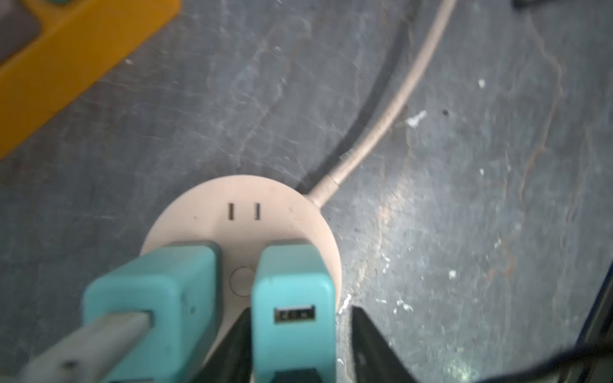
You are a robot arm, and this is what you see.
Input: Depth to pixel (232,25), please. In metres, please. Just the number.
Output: 0.132
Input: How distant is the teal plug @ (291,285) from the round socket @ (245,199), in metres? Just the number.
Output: 0.051
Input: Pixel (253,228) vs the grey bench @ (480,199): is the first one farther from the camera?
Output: No
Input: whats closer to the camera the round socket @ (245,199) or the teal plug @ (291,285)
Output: teal plug
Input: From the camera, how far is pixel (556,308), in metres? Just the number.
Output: 0.158
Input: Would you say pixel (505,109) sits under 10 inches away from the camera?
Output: Yes
